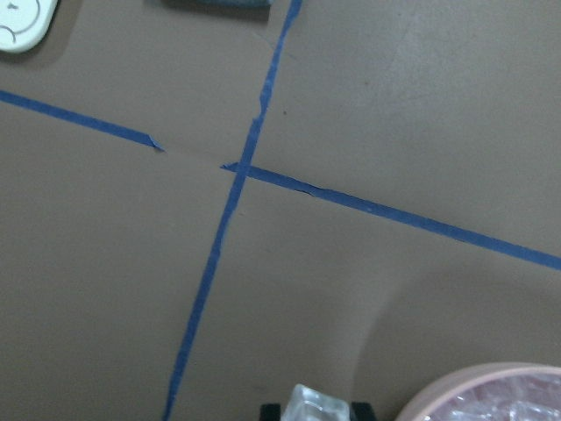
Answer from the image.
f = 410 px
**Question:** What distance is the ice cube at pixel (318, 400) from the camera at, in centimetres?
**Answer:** Approximately 17.1 cm.

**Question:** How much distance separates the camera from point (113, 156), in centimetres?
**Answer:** I'd estimate 36.7 cm.

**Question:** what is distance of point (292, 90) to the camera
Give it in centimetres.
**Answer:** The depth is 35.7 cm.

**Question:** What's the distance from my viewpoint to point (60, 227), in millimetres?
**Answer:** Roughly 366 mm from the viewpoint.

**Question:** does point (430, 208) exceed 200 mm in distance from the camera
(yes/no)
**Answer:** yes

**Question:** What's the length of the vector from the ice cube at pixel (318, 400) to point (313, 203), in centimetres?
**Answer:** Somewhere around 19.7 cm.

